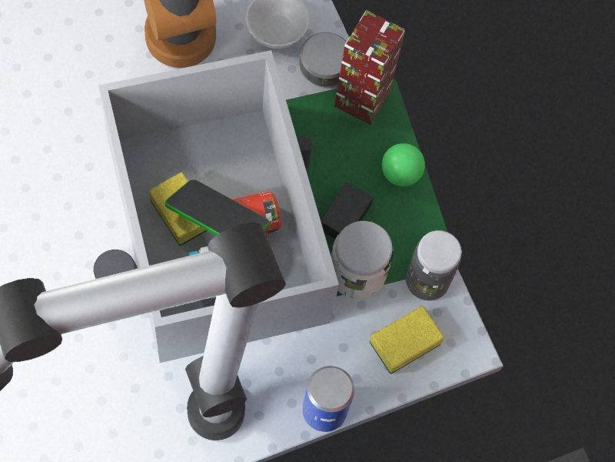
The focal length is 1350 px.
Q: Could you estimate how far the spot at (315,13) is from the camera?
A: Roughly 7.3 ft.
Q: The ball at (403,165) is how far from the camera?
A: Around 6.8 ft.
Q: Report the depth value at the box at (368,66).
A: 6.6 ft or so.
